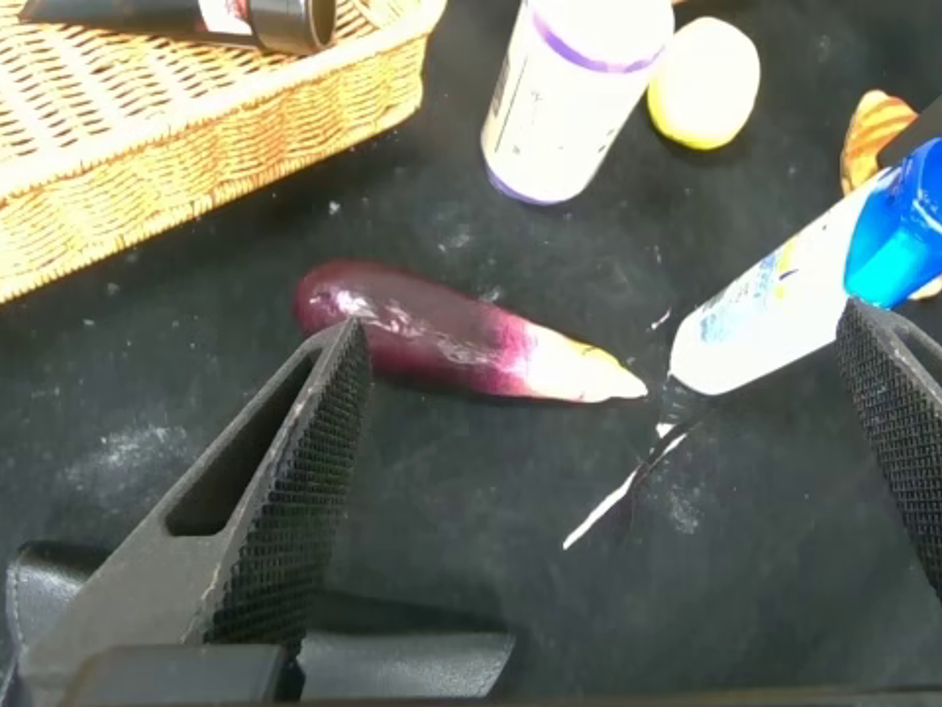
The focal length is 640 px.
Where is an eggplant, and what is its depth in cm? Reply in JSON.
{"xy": [448, 340], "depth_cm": 27.4}
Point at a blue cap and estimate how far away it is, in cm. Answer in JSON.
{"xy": [919, 236], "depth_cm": 20.5}
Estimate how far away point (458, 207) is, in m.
0.338
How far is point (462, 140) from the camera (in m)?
0.352
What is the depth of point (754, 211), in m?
0.402
